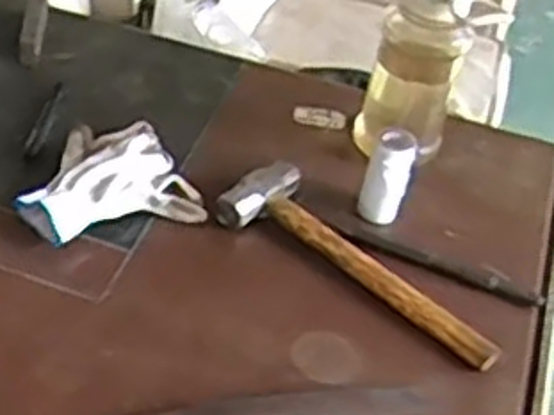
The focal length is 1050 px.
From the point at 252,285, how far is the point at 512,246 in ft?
0.943

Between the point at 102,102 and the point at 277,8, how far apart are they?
944 millimetres

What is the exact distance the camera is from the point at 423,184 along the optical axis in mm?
1186

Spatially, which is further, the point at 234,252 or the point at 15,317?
the point at 234,252

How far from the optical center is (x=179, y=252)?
1.094 m

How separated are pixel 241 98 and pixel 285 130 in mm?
68

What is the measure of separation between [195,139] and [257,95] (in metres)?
0.098

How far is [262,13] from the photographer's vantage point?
2.225 m

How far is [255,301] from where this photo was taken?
1077mm

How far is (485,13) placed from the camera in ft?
3.611

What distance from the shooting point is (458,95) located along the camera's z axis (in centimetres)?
211.7

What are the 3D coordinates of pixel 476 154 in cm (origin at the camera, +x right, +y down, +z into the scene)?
(23.3, -6.3, 127.8)

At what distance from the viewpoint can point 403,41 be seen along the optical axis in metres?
1.148

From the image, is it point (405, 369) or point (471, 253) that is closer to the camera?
point (405, 369)

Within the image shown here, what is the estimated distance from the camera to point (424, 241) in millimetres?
1132

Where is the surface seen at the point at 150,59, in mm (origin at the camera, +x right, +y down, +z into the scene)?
(-163, -191, 1344)

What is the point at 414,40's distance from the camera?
3.741ft

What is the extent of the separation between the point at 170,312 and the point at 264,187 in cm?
18.5

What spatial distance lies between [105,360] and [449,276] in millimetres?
371

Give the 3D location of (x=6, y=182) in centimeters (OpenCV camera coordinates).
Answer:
(-30.7, -2.8, 116.8)
